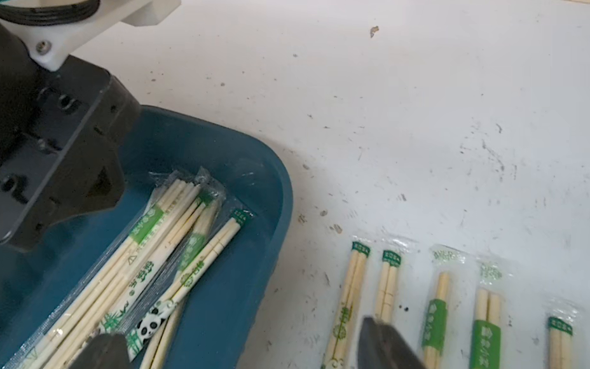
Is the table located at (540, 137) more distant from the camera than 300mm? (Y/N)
Y
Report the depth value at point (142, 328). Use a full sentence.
From the lens, point (142, 328) is about 271mm away.
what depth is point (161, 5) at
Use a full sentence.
The z-distance from the camera to point (161, 5) is 192mm.
